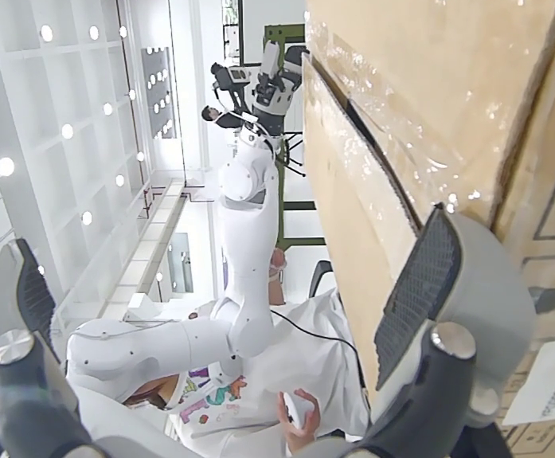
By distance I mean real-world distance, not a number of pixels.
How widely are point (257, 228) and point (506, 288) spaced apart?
0.586m

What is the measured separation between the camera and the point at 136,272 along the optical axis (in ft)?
21.265

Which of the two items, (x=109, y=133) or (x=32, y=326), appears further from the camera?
(x=109, y=133)

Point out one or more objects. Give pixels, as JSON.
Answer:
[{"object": "box", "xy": [427, 9]}]

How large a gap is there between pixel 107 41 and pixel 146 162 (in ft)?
7.844

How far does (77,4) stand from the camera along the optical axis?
5.960m

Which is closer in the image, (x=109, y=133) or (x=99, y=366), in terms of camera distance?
(x=99, y=366)

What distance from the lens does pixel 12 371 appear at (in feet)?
0.229

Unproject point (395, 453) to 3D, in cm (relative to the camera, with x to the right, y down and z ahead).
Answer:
(1.9, 3.7, 6.4)

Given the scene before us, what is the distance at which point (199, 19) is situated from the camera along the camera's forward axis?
669.3cm

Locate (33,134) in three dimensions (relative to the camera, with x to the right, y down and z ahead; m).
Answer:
(-3.488, -1.346, 4.970)

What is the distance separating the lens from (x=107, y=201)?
21.779ft

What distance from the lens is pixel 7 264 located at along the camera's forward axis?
93 millimetres

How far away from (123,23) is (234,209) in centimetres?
816.1

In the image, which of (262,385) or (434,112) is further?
(262,385)

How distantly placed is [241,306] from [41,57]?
627.5cm

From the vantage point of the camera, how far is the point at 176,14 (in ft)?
22.286

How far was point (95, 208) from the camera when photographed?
6.334 meters
